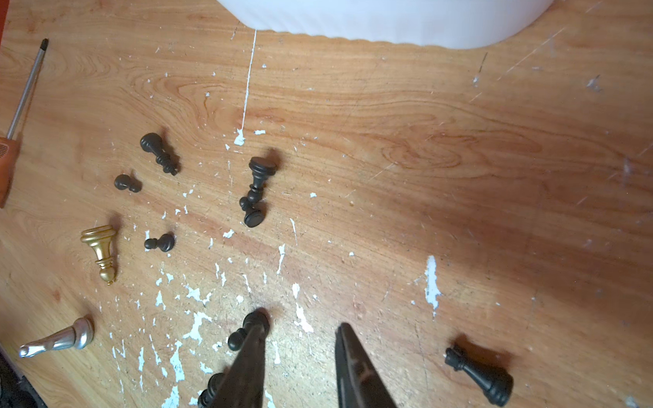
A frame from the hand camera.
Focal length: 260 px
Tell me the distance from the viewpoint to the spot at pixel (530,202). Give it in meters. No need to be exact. 0.15
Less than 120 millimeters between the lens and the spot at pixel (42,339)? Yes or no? no
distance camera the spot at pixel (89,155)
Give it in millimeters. 289
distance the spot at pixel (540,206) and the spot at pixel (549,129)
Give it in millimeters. 39
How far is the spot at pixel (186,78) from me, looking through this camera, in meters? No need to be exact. 0.24
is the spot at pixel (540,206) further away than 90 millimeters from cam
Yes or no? yes
